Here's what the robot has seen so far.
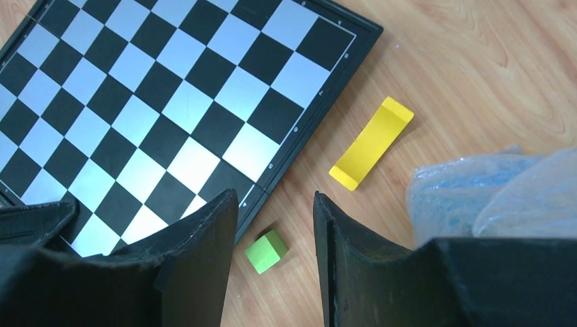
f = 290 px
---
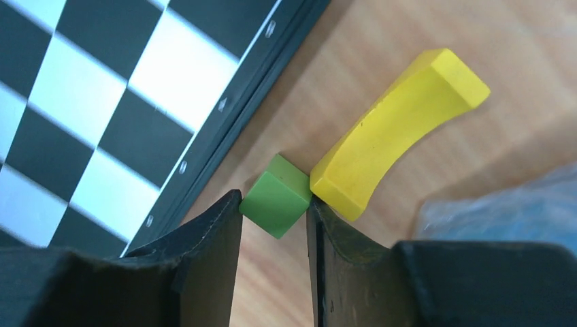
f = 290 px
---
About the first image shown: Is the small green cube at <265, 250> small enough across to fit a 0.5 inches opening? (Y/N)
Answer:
N
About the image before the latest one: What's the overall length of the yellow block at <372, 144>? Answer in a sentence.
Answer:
The longest side of the yellow block at <372, 144> is approximately 3.0 inches.
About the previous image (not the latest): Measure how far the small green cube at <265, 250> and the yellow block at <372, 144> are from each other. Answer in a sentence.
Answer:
In the real scene, the small green cube at <265, 250> and the yellow block at <372, 144> are separated by 5.0 inches, point to point.
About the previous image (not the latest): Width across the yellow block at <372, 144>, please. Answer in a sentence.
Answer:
The physical width of the yellow block at <372, 144> comes out to 1.0 inches.
